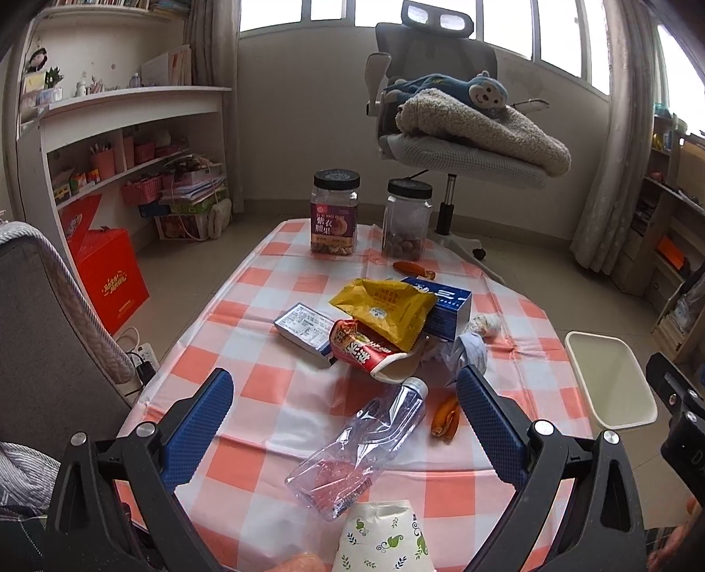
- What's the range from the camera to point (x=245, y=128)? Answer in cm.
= 123.0
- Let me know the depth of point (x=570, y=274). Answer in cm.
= 117.1
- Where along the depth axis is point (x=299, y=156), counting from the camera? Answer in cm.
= 132.0
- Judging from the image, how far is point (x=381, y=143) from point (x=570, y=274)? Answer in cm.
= 120.6
